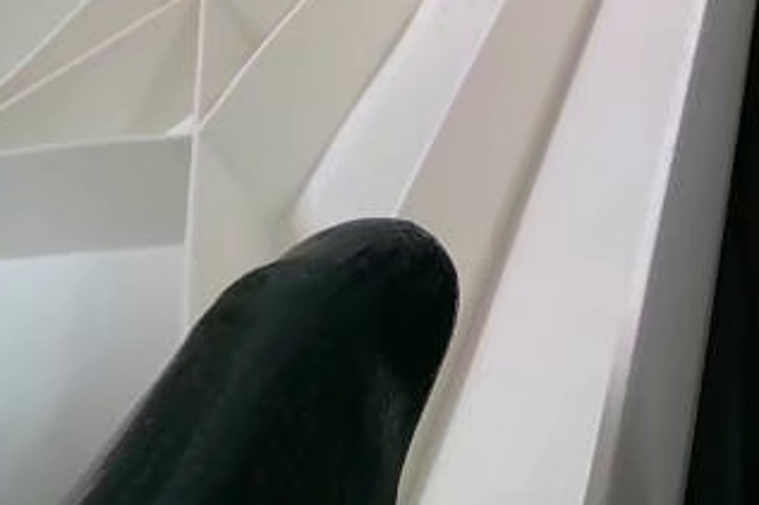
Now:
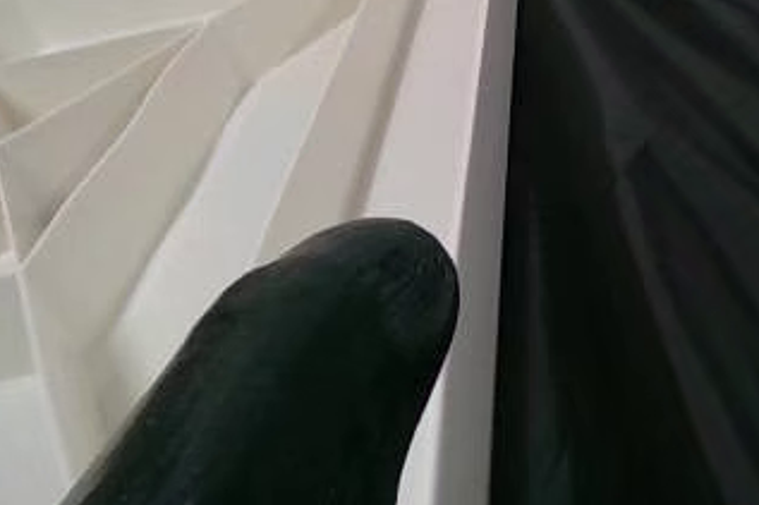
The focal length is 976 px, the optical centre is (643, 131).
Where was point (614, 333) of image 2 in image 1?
out of view
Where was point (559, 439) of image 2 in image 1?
out of view
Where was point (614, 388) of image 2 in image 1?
out of view
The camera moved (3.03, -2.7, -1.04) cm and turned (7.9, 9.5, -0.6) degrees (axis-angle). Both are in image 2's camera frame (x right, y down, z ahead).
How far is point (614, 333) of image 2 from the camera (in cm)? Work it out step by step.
In image 1: out of view, so can't triangulate
Depth by eye ≈ 25.0 cm
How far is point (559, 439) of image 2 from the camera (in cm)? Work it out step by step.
In image 1: out of view, so can't triangulate
Depth by eye ≈ 22.0 cm
